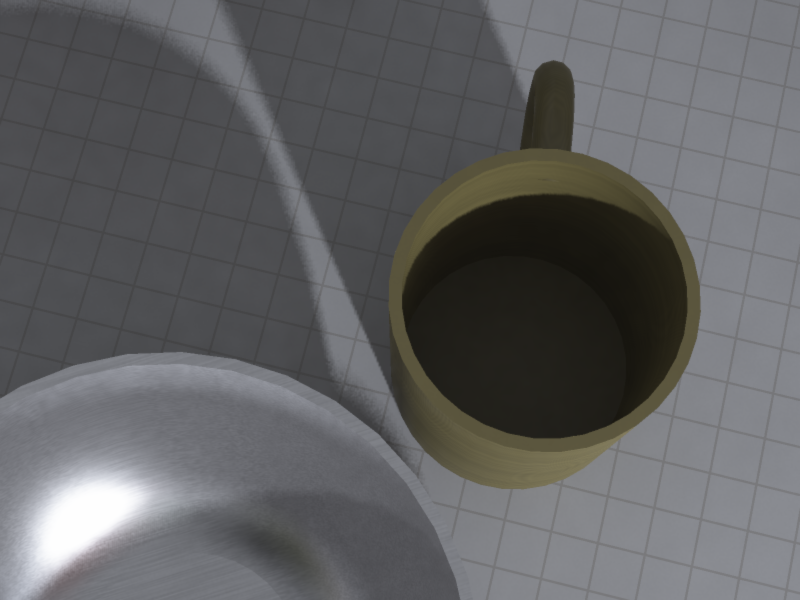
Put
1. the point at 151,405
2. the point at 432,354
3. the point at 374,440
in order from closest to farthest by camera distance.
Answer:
the point at 374,440 < the point at 151,405 < the point at 432,354

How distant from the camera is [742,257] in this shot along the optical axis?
0.404 metres

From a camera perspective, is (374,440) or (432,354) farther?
(432,354)

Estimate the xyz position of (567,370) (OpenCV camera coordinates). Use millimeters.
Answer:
(49, 20, 392)

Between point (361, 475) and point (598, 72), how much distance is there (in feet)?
0.498

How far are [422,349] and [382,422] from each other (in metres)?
0.024

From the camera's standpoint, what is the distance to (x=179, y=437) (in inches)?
14.43

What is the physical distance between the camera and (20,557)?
36.8 centimetres

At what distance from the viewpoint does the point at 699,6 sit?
422 mm

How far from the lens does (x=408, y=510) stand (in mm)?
340

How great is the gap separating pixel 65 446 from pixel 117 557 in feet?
0.130

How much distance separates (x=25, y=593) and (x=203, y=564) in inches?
1.92

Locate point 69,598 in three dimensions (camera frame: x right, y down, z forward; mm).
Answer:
(-92, 83, 375)

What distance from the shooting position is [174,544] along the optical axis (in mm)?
380

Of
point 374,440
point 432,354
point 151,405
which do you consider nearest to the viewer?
point 374,440

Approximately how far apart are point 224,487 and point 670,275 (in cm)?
13.8

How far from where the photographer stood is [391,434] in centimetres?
39.1

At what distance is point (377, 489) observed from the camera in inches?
13.71

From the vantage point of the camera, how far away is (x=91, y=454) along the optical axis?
365 mm

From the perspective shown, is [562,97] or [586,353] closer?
[562,97]

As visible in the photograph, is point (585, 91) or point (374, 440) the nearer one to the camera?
point (374, 440)

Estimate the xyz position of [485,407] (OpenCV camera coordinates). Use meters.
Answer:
(0.025, 0.031, 0.389)

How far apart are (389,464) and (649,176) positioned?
0.446ft
